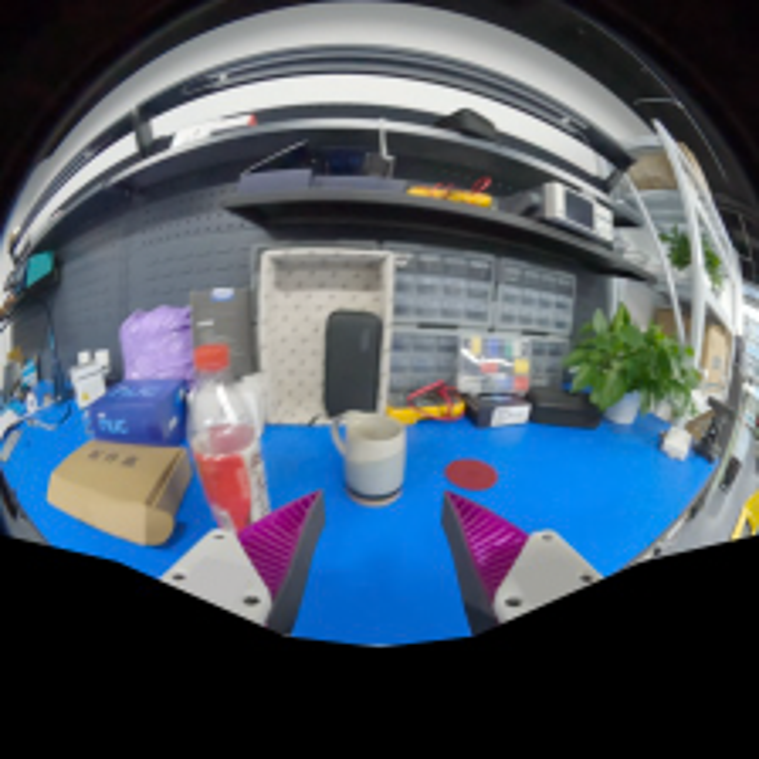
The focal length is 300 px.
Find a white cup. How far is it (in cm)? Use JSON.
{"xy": [374, 455], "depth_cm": 35.4}
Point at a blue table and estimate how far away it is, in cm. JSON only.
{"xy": [509, 509], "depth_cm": 36.3}
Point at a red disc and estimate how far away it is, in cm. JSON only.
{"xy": [469, 479], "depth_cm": 43.8}
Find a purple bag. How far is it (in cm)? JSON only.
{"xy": [157, 340], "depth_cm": 50.9}
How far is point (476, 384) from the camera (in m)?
0.658
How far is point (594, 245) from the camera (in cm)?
51.2
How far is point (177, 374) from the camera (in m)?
0.541
